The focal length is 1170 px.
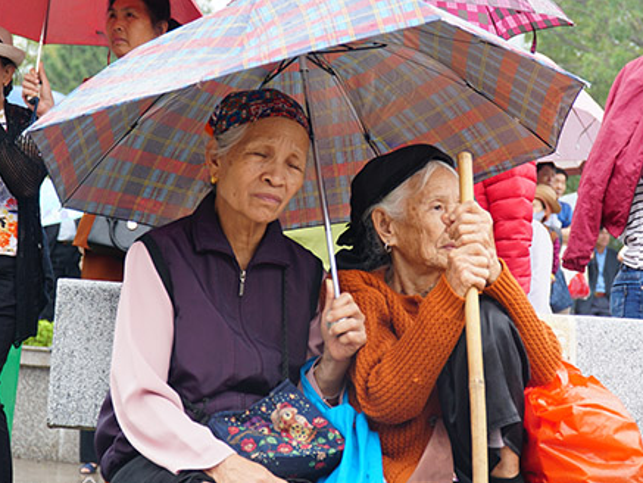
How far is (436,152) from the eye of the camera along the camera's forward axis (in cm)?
383

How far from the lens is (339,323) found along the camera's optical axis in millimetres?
3555

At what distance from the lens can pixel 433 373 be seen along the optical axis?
3.44 metres

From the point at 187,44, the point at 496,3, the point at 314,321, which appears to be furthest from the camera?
the point at 496,3

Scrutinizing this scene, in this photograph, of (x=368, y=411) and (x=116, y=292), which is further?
(x=116, y=292)

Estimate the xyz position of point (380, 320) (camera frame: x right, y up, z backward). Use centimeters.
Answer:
(19, -25, -371)

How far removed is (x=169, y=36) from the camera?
11.0 ft

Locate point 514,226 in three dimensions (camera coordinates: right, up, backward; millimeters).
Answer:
(832, 66, -5030)

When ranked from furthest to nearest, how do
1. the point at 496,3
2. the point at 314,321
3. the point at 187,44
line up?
the point at 496,3
the point at 314,321
the point at 187,44

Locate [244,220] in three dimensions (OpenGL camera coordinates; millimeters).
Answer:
(-247, 69, -3806)

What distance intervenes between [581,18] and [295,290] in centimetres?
2322

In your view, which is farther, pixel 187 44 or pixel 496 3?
pixel 496 3

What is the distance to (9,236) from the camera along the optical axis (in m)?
5.25

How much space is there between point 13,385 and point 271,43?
404 cm

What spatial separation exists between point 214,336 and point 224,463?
41 cm

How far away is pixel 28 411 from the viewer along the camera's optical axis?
903cm

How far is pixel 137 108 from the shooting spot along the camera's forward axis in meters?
4.01

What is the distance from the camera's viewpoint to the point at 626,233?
19.1 ft

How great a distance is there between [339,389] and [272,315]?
12.3 inches

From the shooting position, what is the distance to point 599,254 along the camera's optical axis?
12.3 meters

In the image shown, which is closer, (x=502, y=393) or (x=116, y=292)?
(x=502, y=393)

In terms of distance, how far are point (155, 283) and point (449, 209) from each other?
94cm

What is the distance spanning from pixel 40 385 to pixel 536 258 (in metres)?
4.31
